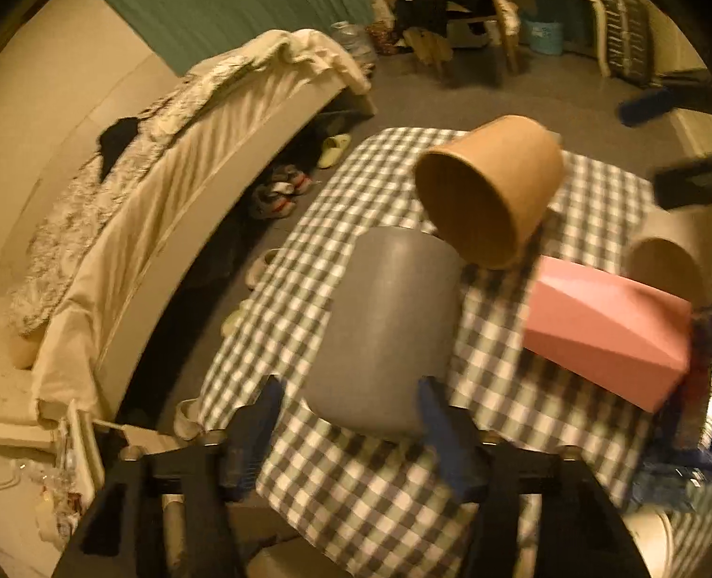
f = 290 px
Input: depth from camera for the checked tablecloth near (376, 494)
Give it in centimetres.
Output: 14.0 centimetres or so.
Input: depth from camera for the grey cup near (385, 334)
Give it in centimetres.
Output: 12.2 centimetres or so.
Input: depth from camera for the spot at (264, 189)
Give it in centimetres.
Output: 112.8 centimetres or so.
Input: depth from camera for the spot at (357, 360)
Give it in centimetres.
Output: 12.0 centimetres or so.
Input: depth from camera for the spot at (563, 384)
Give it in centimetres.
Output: 13.2 centimetres or so.
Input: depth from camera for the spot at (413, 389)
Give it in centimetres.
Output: 11.6 centimetres or so.
